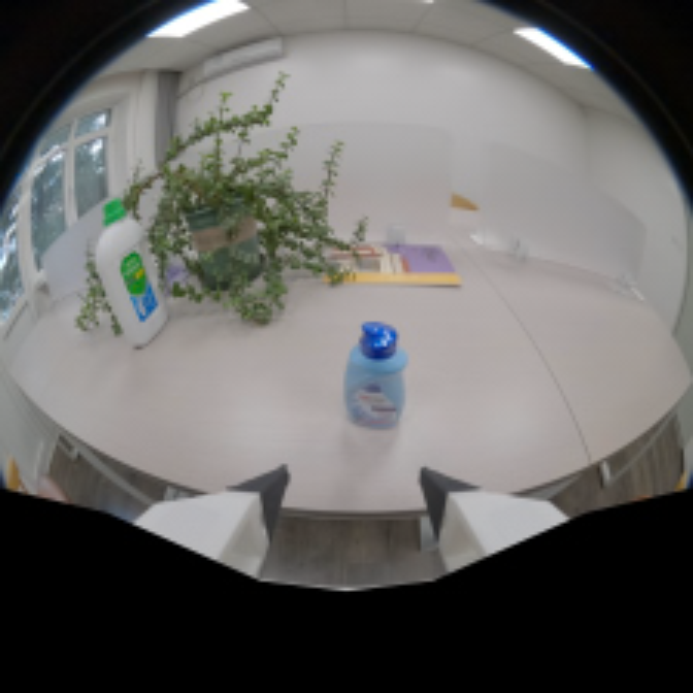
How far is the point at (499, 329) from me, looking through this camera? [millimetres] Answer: ~366 millimetres
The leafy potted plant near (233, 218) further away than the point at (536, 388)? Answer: yes
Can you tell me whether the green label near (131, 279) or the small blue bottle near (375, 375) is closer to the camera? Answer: the small blue bottle
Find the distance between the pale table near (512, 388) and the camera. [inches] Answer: ~11.0 inches
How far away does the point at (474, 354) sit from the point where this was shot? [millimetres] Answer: ~328 millimetres
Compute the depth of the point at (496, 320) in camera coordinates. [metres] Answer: ~0.384 metres
